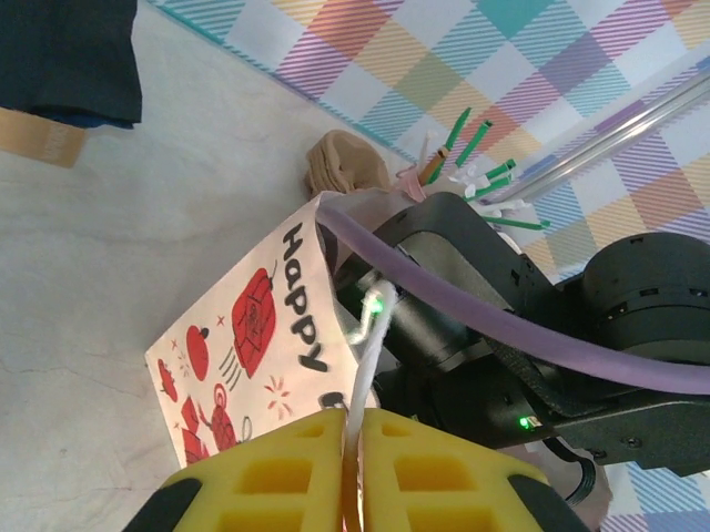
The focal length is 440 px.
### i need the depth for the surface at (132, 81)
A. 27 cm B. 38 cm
B

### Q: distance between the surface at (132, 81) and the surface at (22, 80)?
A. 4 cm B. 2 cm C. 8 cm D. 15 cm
C

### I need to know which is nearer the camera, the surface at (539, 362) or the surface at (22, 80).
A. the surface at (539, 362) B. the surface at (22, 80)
A

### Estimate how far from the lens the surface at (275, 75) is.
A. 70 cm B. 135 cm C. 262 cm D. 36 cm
A

